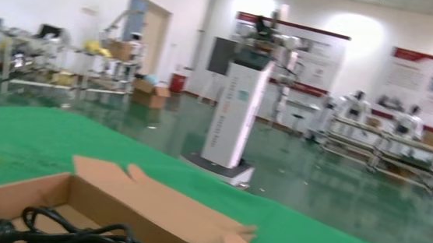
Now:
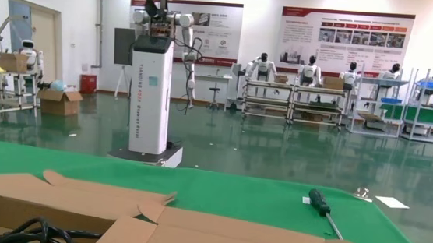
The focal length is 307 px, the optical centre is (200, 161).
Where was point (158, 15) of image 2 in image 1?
[266, 32]
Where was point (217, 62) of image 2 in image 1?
[307, 90]
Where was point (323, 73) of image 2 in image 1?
[425, 127]
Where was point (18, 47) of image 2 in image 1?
[127, 37]
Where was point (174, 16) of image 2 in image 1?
[280, 37]
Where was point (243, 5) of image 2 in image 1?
[350, 38]
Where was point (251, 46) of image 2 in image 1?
[348, 81]
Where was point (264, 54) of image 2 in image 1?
[360, 93]
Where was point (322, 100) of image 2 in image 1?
[414, 156]
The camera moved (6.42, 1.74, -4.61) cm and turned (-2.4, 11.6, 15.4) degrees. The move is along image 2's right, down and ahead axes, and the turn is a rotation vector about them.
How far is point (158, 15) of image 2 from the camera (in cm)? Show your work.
Same point in image 1: (266, 32)
Lens distortion: small
With the camera's turn undone = (266, 32) rotated by (2.4, -11.6, -15.4) degrees = (166, 13)
Disparity in x = 166 - 158 = 8 px, too small to triangulate
Estimated depth ~ 246.0 cm
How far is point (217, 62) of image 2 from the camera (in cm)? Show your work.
Same point in image 1: (307, 90)
Lens distortion: small
With the camera's turn undone = (307, 90) rotated by (2.4, -11.6, -15.4) degrees = (219, 63)
Disparity in x = 219 - 217 = 2 px, too small to triangulate
Estimated depth ~ 640.6 cm
